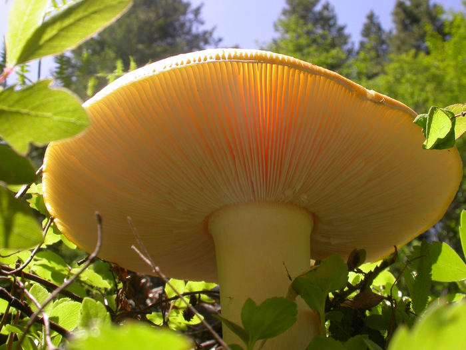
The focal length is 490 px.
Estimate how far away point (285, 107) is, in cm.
18.2
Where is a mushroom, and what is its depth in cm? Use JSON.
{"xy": [246, 173], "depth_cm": 20.6}
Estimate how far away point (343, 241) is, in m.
0.255
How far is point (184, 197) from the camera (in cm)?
21.7
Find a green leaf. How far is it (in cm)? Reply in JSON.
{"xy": [422, 280], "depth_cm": 18.2}
